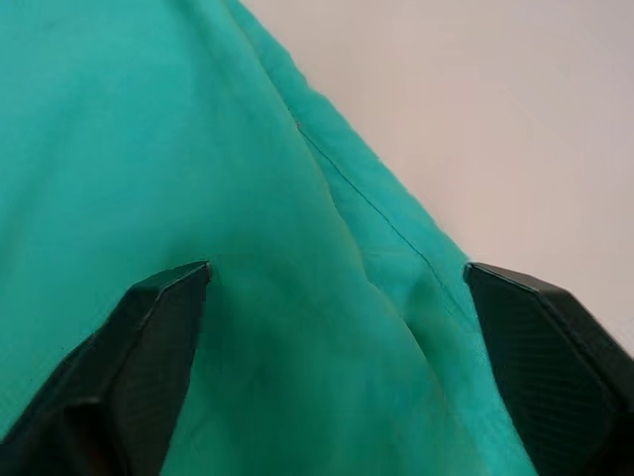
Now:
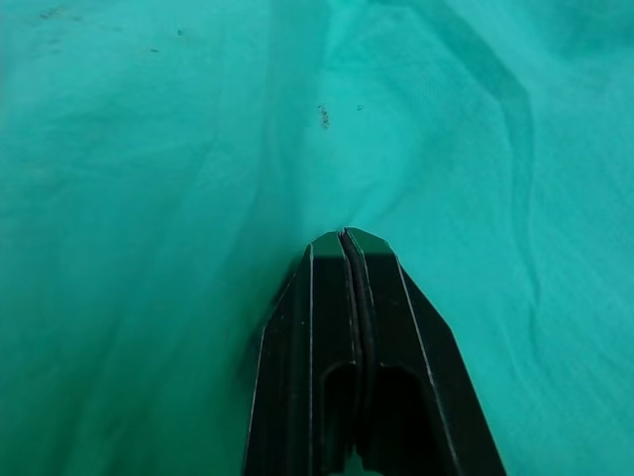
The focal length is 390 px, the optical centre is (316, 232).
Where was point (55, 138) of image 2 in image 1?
out of view
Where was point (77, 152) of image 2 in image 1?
out of view
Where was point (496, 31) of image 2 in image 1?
out of view
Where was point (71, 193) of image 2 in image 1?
out of view
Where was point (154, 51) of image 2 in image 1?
out of view
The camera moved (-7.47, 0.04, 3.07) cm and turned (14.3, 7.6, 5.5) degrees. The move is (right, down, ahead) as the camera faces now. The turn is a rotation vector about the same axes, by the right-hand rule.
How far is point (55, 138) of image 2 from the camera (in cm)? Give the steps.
Same point in image 1: out of view, so can't triangulate
Depth ≈ 8.9 cm
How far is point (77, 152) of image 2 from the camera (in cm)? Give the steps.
Same point in image 1: out of view, so can't triangulate
Depth ≈ 8.9 cm
